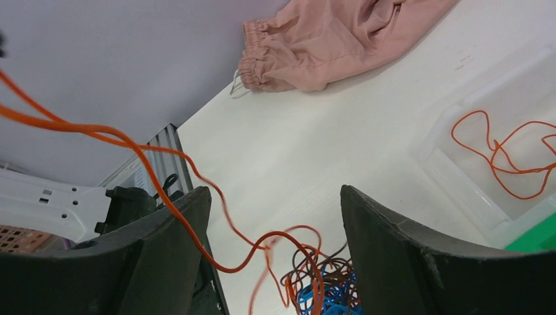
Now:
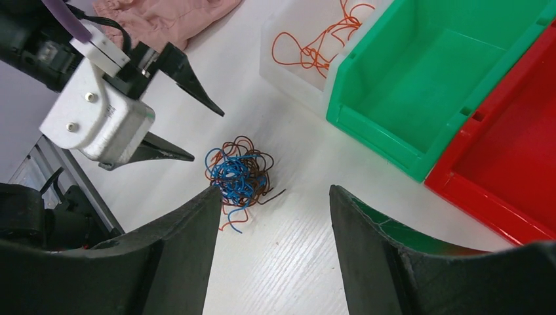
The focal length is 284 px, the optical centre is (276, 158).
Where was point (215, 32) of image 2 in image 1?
[361, 81]
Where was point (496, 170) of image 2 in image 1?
out of view
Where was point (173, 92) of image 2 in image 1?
[299, 133]
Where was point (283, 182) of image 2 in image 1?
hidden
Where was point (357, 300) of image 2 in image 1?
on the gripper
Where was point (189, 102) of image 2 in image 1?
[315, 150]
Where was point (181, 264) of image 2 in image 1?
on the gripper
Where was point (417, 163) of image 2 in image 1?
out of view
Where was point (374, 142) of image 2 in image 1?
out of view
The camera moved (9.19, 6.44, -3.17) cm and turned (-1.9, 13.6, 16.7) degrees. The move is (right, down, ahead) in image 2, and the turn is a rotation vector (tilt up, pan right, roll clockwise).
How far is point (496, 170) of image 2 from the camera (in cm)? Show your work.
Match in image 1: out of view, so can't triangulate
Depth ≈ 26.3 cm
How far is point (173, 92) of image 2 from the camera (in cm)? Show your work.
Match in image 1: (299, 133)
Lens distortion: small
Corrected for the turn = (299, 133) rotated by (1.9, -13.6, -16.7) degrees = (222, 127)
Shift in x = 222 - 173 = 49 px
Pixels from centre = 222 - 276 = -54 px
Depth = (focal length * move right - pixels from centre * move ahead) / shift = (284 * 9.19 - (-54) * (-3.17)) / 49 = (2609.96 - 171.18) / 49 = 2438.78 / 49 = 49.8 cm
